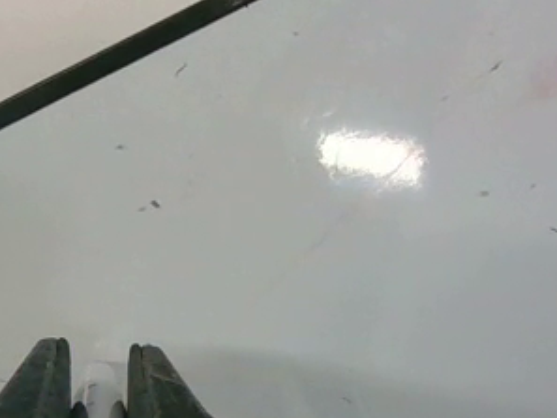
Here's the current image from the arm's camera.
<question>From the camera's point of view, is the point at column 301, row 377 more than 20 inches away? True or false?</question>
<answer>false</answer>
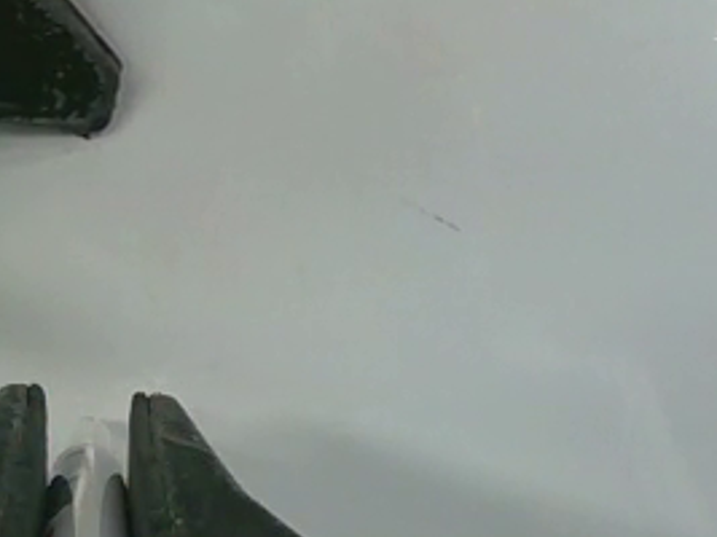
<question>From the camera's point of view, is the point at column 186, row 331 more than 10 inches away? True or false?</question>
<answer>false</answer>
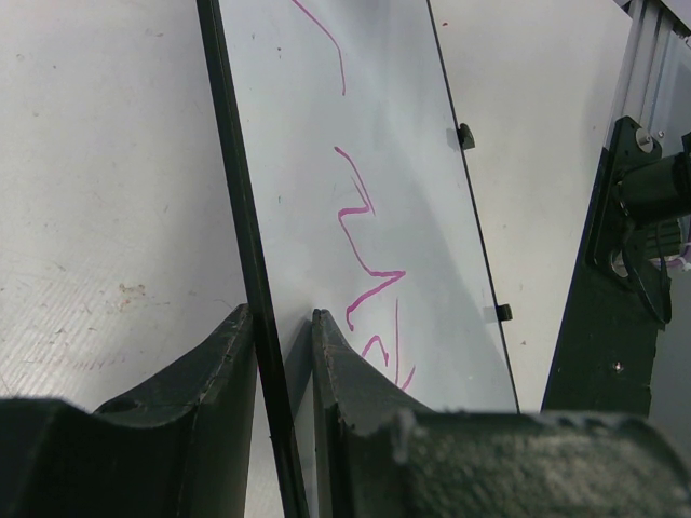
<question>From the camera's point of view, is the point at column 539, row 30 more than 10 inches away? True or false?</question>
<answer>true</answer>
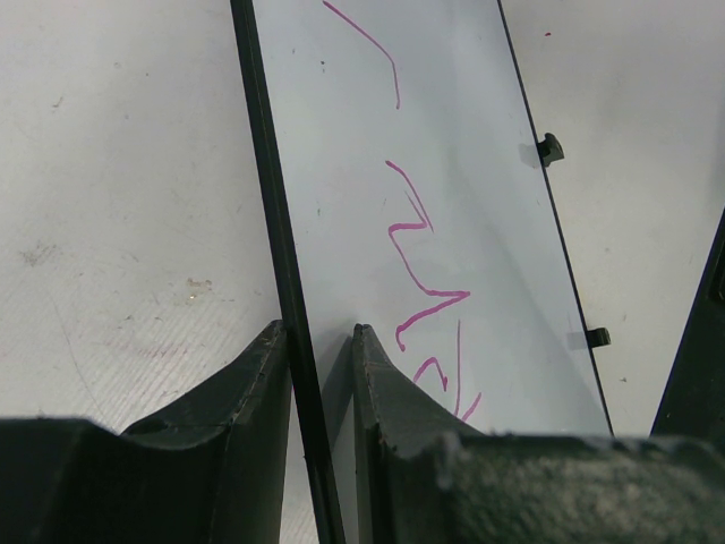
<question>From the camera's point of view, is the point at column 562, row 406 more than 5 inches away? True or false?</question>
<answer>true</answer>
